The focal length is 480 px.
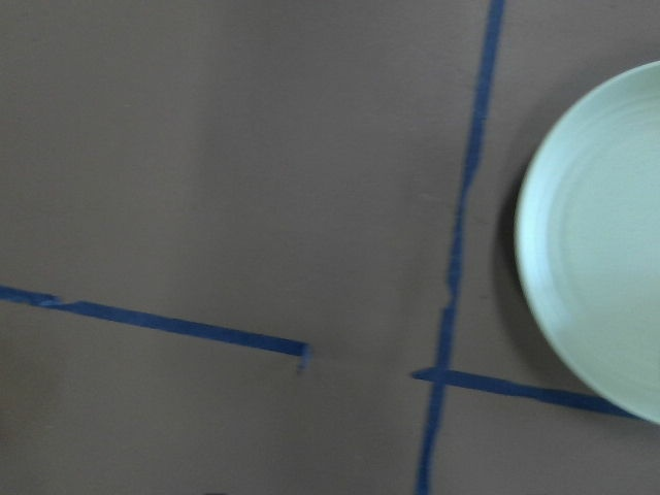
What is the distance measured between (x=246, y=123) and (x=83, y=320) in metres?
0.184

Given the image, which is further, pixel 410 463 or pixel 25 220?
pixel 25 220

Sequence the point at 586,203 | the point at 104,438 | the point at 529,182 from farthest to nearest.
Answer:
the point at 104,438, the point at 586,203, the point at 529,182

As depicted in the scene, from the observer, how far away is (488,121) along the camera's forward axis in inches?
12.84

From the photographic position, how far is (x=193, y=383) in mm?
335

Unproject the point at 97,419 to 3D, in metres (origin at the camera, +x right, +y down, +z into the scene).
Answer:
(-0.166, 0.123, 0.339)

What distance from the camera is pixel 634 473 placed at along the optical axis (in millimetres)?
310

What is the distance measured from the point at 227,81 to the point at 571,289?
27.4cm

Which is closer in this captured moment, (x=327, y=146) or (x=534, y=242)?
(x=534, y=242)

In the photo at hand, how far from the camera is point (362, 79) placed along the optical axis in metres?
0.333

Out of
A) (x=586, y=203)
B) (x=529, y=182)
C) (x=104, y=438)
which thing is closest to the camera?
(x=529, y=182)

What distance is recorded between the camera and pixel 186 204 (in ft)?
1.114

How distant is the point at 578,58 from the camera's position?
12.73 inches

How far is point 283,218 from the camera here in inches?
13.15

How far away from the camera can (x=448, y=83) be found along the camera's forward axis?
1.079ft

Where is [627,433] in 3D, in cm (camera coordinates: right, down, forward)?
(19.4, 12.3, 31.1)

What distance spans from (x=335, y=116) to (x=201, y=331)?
0.585 ft

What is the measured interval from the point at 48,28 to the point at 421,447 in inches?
15.85

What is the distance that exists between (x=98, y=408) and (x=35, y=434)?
0.051m

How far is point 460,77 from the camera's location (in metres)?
0.328

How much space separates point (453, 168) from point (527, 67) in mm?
86

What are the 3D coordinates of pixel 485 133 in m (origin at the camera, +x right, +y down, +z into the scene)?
(0.105, -0.077, 0.326)

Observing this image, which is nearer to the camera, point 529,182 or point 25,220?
point 529,182
